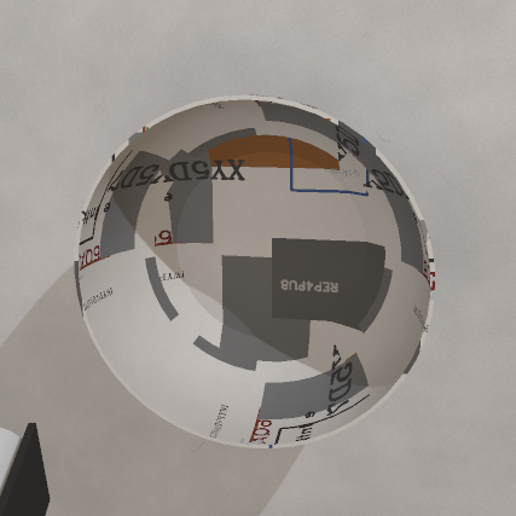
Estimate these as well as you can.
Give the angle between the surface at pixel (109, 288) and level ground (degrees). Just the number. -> 73
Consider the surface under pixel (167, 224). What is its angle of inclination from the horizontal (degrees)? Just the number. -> 43
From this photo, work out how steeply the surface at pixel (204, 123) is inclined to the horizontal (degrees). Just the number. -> 62
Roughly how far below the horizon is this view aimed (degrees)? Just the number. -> 72
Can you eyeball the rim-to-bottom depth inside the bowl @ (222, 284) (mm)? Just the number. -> 41
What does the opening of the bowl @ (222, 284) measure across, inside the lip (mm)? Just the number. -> 107
